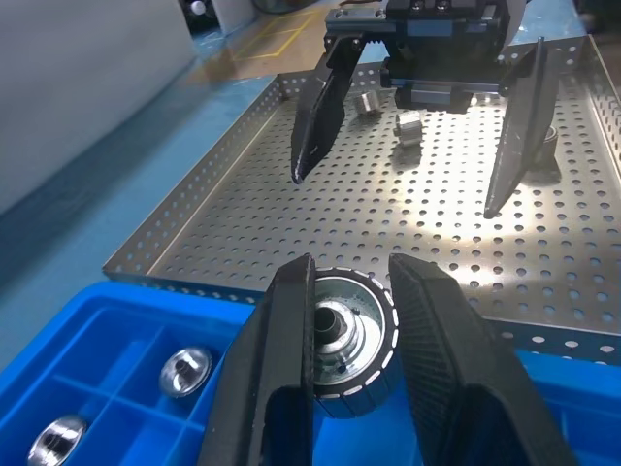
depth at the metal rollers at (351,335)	9.0 centimetres
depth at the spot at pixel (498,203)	13.8 centimetres
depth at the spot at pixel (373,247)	31.5 centimetres
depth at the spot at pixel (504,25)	15.6 centimetres
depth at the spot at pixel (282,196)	40.2 centimetres
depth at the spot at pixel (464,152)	37.9 centimetres
